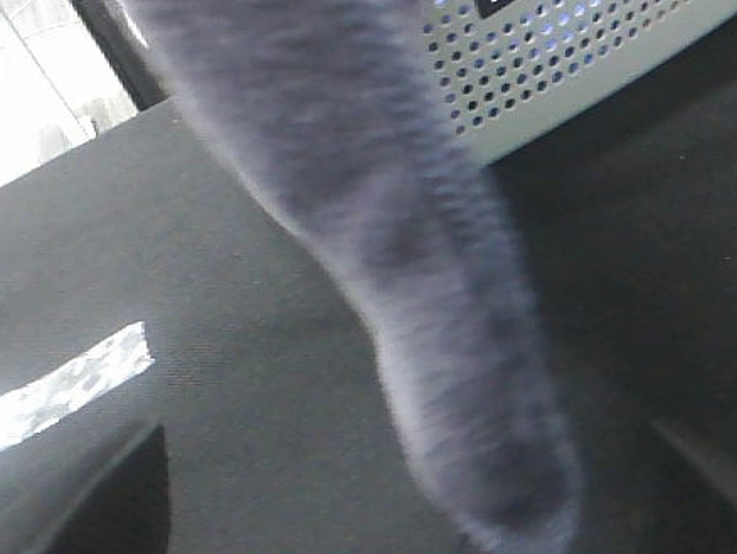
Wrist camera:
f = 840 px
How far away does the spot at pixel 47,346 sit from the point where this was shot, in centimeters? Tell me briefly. From the viewpoint of this photo, the spot at pixel 47,346 is 46.8 cm away.
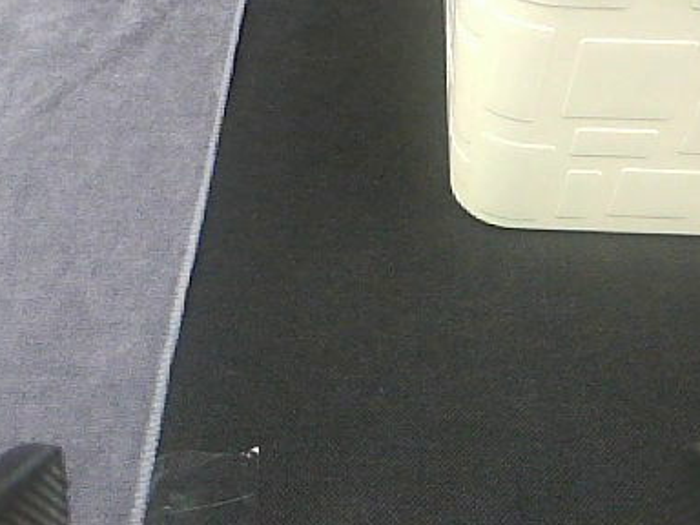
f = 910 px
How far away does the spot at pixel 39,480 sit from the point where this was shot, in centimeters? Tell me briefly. From the viewpoint of this photo, the spot at pixel 39,480 is 10.9 cm away.
